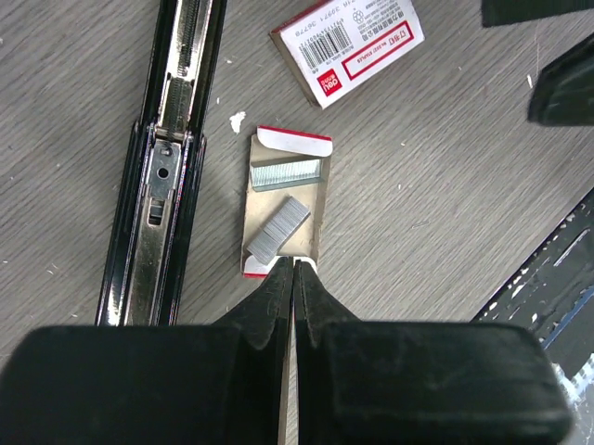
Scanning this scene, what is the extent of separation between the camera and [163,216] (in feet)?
0.48

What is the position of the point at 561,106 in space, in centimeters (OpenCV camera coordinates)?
(5.6, -2.5, 7.6)

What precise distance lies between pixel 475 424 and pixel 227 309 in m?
0.07

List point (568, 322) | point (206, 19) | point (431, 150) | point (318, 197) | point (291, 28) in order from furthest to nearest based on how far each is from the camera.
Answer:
point (568, 322) → point (431, 150) → point (318, 197) → point (291, 28) → point (206, 19)

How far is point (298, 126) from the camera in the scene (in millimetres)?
183

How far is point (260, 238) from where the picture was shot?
18.1cm

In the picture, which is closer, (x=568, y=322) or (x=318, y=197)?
(x=318, y=197)

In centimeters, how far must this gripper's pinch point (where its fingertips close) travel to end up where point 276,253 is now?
3.6

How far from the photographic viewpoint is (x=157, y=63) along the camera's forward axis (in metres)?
0.14

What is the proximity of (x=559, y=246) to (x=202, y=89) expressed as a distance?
0.26m

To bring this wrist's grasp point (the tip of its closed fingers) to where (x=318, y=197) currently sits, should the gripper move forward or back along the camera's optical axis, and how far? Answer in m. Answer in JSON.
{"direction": "forward", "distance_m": 0.040}

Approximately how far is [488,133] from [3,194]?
25.3 centimetres

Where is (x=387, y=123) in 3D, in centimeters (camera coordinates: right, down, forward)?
(4.9, -5.5, 19.8)

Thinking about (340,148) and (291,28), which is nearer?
(291,28)

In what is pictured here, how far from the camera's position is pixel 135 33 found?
0.15 metres

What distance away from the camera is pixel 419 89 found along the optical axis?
0.20 metres

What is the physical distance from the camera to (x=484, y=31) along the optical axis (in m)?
0.21

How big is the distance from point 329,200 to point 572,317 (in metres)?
0.21

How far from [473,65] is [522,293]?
15.6 cm

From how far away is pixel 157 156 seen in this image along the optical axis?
0.463ft

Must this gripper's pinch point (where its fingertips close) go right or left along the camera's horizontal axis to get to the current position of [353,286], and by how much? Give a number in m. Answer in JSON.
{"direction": "right", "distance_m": 0.034}

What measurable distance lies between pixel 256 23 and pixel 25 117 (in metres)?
0.11

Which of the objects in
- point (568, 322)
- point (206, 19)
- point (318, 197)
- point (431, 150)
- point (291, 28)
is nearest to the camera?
point (206, 19)

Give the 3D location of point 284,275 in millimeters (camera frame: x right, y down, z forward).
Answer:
(-4, 18, 125)

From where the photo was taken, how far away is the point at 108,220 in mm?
162

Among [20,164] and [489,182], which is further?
[489,182]

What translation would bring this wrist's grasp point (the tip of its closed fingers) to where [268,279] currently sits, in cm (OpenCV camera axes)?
(-0.7, 0.1, -3.3)
